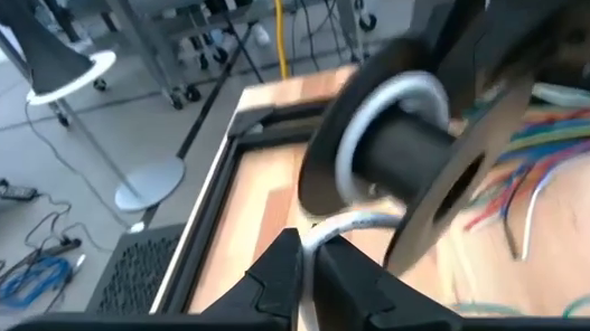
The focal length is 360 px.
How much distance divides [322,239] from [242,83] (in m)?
2.484

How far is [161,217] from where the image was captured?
64.76 inches

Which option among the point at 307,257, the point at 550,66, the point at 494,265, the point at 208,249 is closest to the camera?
the point at 307,257

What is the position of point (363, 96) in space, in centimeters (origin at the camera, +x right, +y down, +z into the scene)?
(2.0, -2.0, 10.8)

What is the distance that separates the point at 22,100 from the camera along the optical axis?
137.93 inches

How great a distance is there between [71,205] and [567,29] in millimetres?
2261

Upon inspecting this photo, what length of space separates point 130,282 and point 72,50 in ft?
3.996

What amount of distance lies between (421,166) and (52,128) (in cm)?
347.4

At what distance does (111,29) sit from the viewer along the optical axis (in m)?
2.837

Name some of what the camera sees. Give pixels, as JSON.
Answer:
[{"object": "white cord", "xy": [345, 224]}]

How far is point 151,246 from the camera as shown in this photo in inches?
26.11

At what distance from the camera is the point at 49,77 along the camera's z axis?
1.371m

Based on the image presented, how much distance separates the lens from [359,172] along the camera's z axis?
11.8 centimetres

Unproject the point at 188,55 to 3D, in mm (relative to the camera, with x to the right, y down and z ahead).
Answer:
(-894, -921, 3020)

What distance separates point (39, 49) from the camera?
1.330 metres

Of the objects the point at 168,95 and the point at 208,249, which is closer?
the point at 208,249

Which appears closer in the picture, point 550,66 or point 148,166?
point 550,66

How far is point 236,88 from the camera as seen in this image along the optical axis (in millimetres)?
2443
